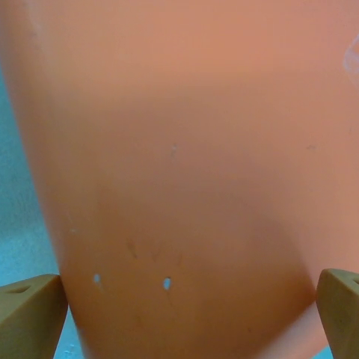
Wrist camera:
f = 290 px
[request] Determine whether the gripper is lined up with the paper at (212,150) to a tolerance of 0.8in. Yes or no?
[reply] no
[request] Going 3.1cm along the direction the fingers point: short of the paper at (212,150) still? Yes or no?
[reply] no
